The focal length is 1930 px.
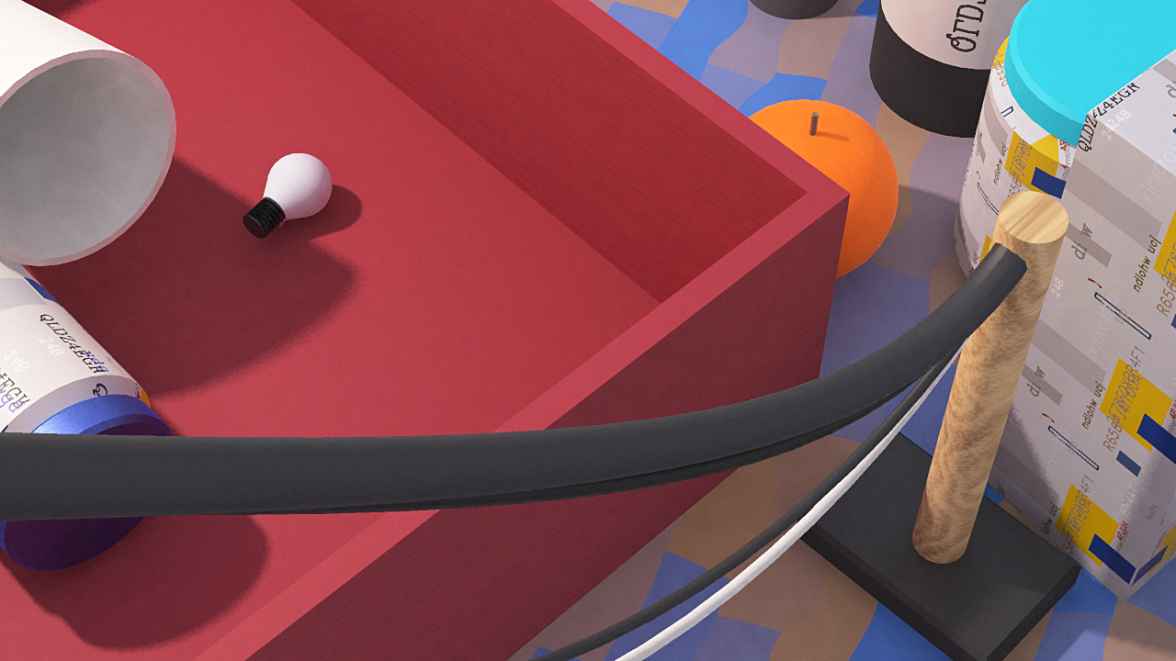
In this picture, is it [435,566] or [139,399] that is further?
[139,399]

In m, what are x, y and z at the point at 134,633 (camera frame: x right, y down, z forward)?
(-0.154, 0.103, 0.656)

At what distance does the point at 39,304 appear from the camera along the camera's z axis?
2.173ft

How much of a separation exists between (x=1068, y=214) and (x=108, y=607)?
0.345 meters

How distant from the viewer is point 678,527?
26.98 inches

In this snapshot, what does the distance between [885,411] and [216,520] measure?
247 millimetres

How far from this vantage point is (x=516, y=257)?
756 millimetres

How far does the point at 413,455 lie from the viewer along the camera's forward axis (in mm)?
331

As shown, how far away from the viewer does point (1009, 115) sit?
67.7cm

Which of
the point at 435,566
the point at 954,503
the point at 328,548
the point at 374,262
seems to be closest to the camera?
the point at 435,566

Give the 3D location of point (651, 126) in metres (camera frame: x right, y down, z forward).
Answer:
(0.022, -0.071, 0.672)

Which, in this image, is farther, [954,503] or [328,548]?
[328,548]

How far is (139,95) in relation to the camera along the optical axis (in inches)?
27.70

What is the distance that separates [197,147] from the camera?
79.0cm

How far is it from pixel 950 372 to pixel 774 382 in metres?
0.089

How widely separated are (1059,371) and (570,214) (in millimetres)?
216

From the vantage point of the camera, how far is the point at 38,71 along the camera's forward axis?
64.8 centimetres
